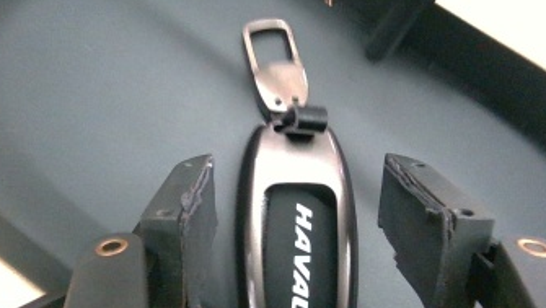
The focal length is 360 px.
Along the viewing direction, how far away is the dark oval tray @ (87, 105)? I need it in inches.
5.5 inches.
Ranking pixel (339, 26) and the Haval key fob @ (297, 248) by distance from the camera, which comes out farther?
Pixel (339, 26).
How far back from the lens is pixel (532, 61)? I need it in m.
0.131 metres.
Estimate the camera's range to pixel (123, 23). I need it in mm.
150 millimetres.
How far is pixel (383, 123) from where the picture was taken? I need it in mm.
149 millimetres.
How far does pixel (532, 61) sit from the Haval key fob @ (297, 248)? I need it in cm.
11.2 centimetres.
